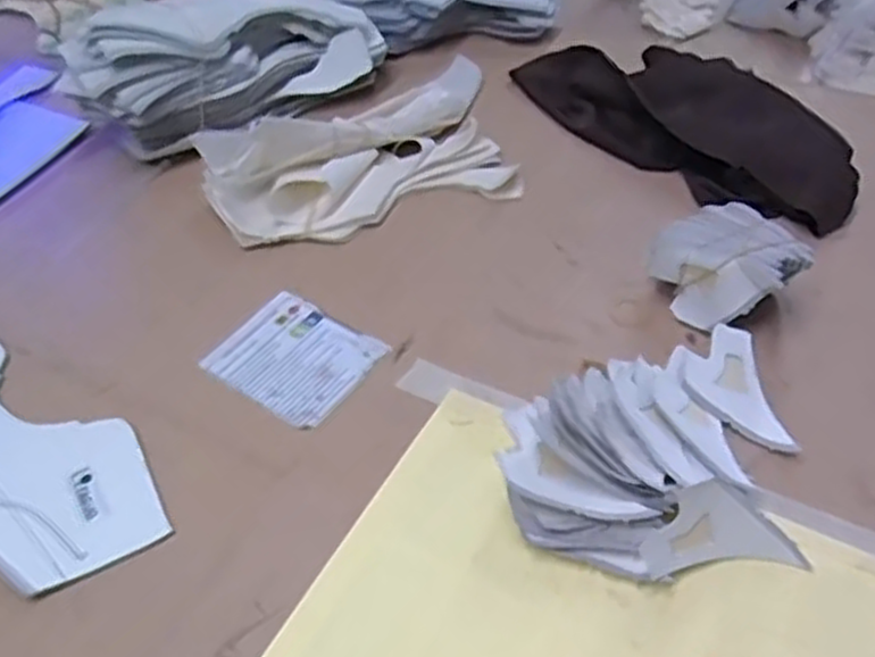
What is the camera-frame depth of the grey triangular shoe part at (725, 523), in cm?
39.6
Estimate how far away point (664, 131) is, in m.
0.573
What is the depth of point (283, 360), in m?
0.495
